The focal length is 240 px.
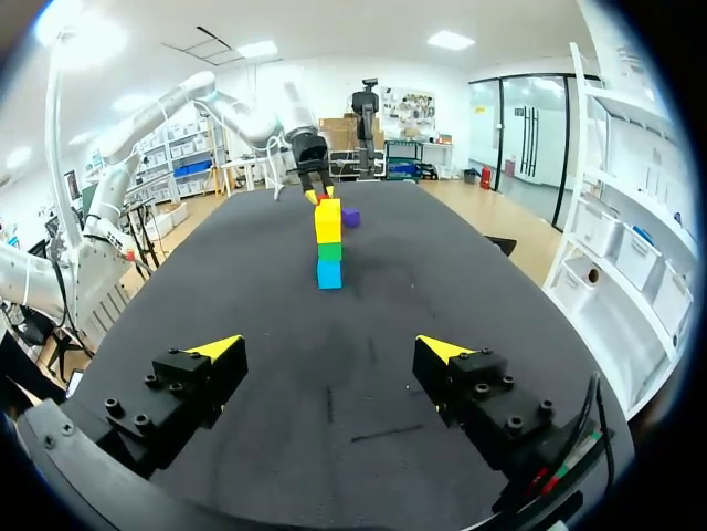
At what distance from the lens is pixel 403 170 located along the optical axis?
4.045m

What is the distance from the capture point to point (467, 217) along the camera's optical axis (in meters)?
2.497

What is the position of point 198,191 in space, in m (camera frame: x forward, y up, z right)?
(3.958, 1.309, -2.801)

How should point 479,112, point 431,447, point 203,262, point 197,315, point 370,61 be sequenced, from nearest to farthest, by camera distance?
point 431,447 < point 197,315 < point 203,262 < point 370,61 < point 479,112

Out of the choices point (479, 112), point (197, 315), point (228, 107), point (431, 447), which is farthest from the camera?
point (479, 112)

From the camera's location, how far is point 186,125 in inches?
130.08

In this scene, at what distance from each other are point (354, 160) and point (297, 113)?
3.402 meters

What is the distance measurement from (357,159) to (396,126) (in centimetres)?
134.2

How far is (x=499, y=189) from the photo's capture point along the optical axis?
3.647 metres

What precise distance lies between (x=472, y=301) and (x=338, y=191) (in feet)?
1.804

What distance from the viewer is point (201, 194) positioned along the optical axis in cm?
399.8

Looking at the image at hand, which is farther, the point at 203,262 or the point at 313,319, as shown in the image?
the point at 203,262

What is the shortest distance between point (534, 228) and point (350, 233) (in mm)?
3127

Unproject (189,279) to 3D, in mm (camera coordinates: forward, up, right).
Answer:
(335, -37, -250)

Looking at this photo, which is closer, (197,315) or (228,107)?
(197,315)

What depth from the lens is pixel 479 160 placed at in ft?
13.164

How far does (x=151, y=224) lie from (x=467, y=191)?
480.2 centimetres

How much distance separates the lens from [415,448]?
128mm

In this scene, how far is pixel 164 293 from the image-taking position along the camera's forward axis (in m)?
0.301

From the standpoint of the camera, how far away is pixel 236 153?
390.8cm

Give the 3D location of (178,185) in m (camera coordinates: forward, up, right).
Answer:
(3.847, 1.487, -3.299)

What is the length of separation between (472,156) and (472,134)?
0.519m

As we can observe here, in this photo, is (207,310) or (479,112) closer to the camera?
(207,310)
